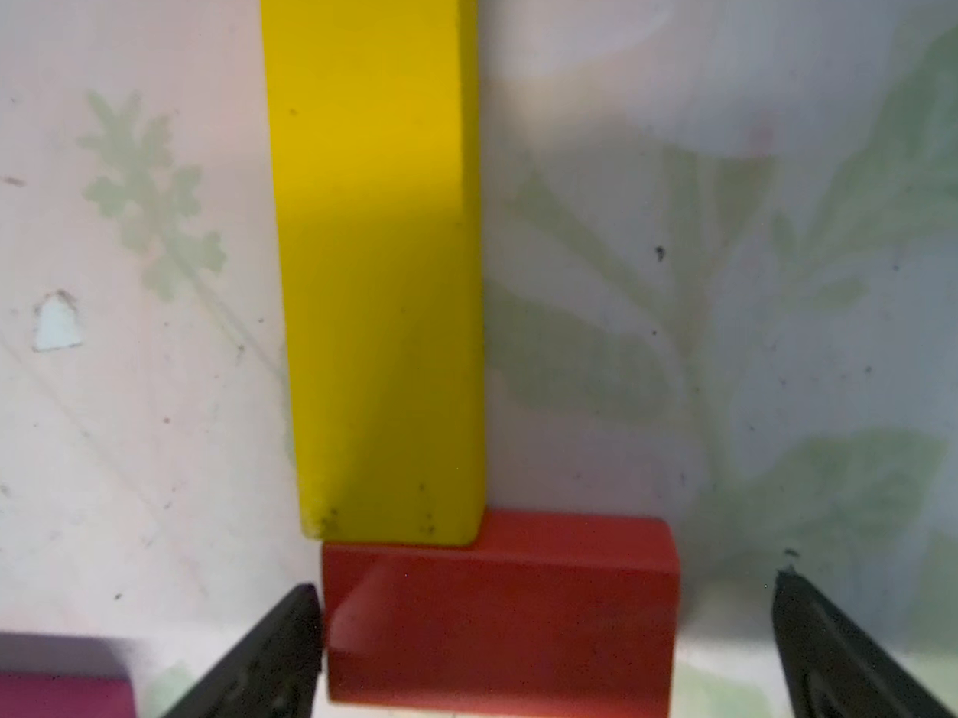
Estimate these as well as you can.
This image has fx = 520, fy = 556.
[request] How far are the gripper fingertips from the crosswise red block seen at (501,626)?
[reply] about 10 millimeters
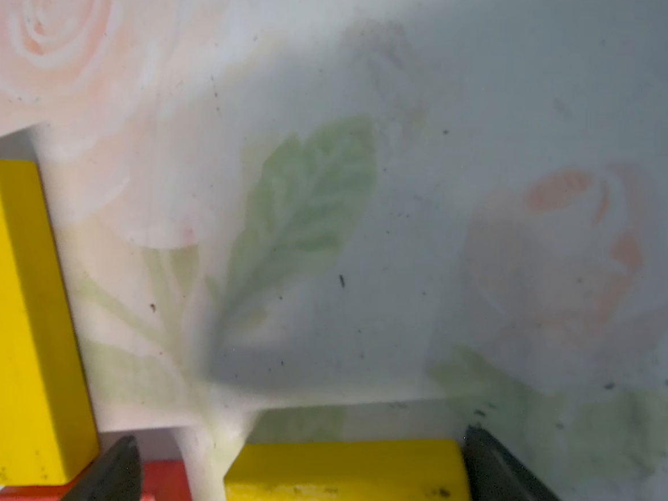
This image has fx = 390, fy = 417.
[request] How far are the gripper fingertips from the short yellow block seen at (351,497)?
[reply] about 17 millimeters
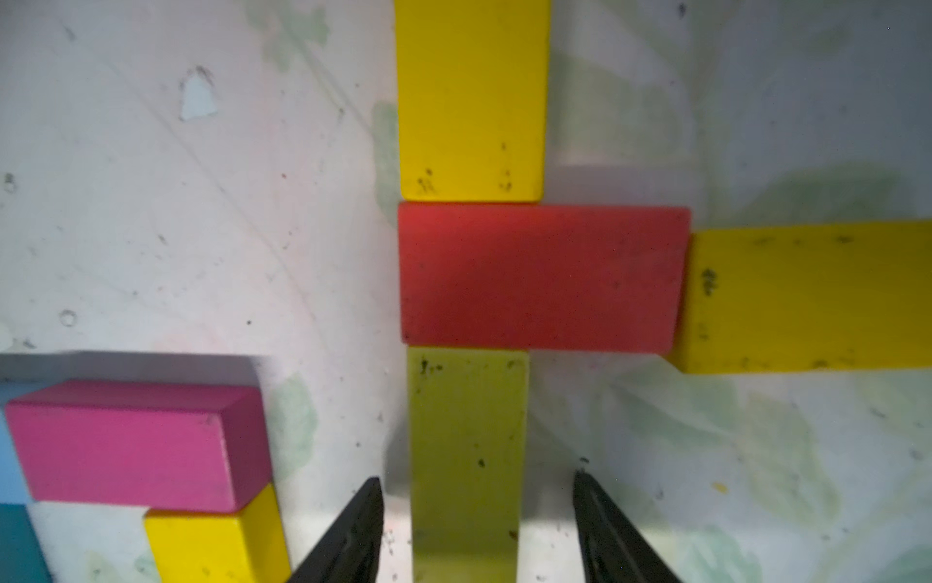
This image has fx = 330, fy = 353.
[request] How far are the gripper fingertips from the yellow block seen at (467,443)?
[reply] about 24 millimeters
